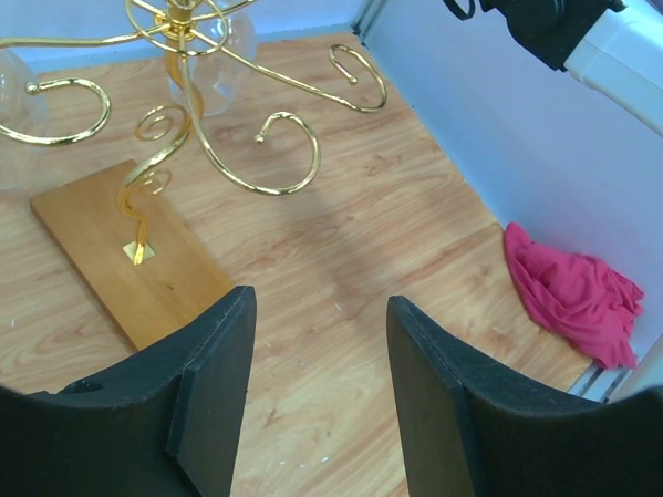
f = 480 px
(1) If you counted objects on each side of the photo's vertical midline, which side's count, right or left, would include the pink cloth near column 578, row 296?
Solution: right
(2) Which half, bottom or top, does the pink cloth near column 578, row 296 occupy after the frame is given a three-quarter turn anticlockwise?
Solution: bottom
